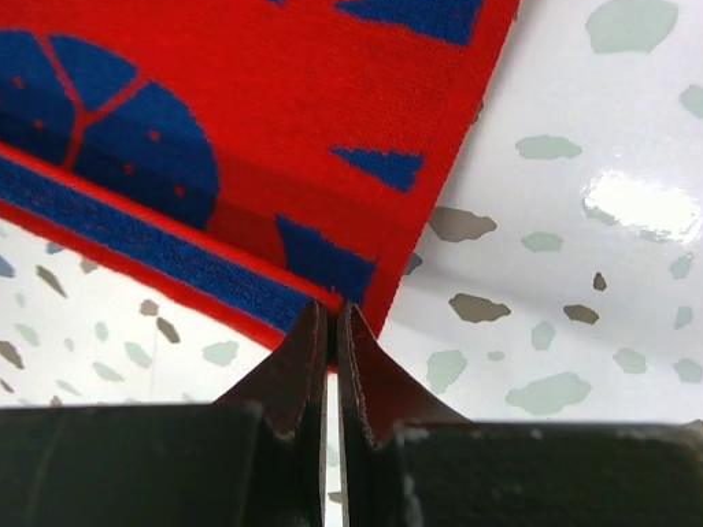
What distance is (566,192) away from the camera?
0.153 metres

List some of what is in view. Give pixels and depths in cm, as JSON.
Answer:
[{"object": "red towel", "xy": [204, 37], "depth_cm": 15.9}]

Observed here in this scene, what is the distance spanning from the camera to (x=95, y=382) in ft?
0.869

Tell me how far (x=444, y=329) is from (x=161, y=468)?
0.162 metres

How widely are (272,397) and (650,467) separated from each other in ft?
0.194

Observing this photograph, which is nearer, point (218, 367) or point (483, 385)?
point (483, 385)

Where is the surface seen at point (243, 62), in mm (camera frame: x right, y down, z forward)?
(-32, -60, 159)

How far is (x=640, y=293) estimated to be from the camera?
0.161m

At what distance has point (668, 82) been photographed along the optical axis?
133 millimetres

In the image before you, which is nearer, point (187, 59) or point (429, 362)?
point (187, 59)

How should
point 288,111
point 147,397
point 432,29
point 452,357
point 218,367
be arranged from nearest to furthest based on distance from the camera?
1. point 432,29
2. point 288,111
3. point 452,357
4. point 218,367
5. point 147,397

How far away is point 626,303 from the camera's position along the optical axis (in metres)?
0.163

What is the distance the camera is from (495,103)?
14.8 cm

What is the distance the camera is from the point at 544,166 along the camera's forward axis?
0.498 ft

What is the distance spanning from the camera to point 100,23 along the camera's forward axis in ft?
0.546

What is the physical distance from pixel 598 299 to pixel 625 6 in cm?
8.2

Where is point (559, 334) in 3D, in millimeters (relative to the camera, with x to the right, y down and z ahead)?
(67, 23, 175)

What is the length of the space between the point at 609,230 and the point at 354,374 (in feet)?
0.327
